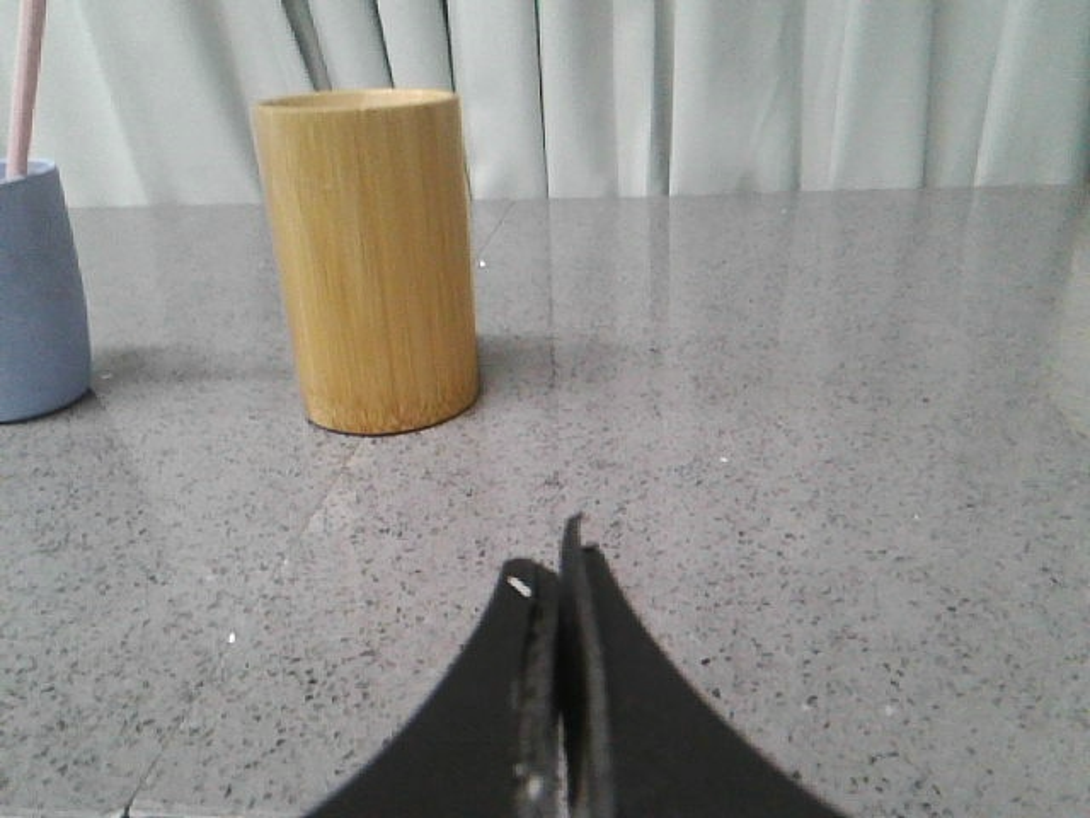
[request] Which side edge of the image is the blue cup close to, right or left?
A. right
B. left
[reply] B. left
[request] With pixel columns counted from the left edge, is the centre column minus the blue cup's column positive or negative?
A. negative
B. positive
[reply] B. positive
